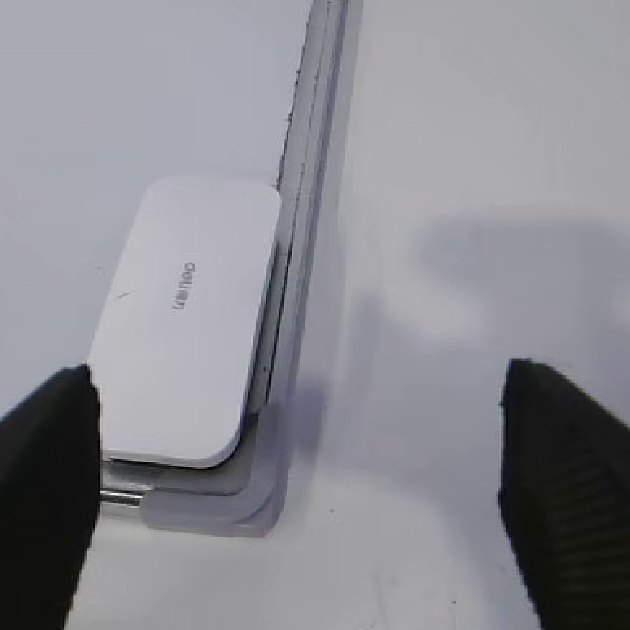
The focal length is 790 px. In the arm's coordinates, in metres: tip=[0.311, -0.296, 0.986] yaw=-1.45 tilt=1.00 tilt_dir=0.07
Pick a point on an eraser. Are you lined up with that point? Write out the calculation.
Eraser: at (190, 316)
Going straight down, the gripper lands at: (244, 610)
Error right in the picture ≈ -0.024 m
Error up in the picture ≈ 0.099 m
Picture right, in the arm's axes = (cos(yaw), sin(yaw)) = (cos(-1.45), sin(-1.45)) = (0.121, -0.993)
Picture up, in the arm's axes = (-sin(yaw), cos(yaw)) = (0.993, 0.121)
Move = error right × picture right + error up × picture up = -0.024 × (0.121, -0.993) + 0.099 × (0.993, 0.121) = (0.095, 0.036) m
Goal = tip + move = (0.311, -0.296) + (0.095, 0.036) = (0.406, -0.260) m
Distance to move = √(0.095² + 0.036²) = 0.102 m
Lined up (within 0.02 m)? 0.102 ≥ 0.02, so no
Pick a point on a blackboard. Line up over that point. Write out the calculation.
Blackboard: at (29, 84)
Going straight down, the gripper lands at: (244, 610)
Error right in the picture ≈ -0.120 m
Error up in the picture ≈ 0.263 m
Picture right, in the arm's axes = (cos(yaw), sin(yaw)) = (cos(-1.45), sin(-1.45)) = (0.121, -0.993)
Picture up, in the arm's axes = (-sin(yaw), cos(yaw)) = (0.993, 0.121)
Move = error right × picture right + error up × picture up = -0.120 × (0.121, -0.993) + 0.263 × (0.993, 0.121) = (0.247, 0.151) m
Goal = tip + move = (0.311, -0.296) + (0.247, 0.151) = (0.558, -0.145) m
Distance to move = √(0.247² + 0.151²) = 0.289 m
Lined up already (within 0.02 m)? 0.289 ≥ 0.02, so no
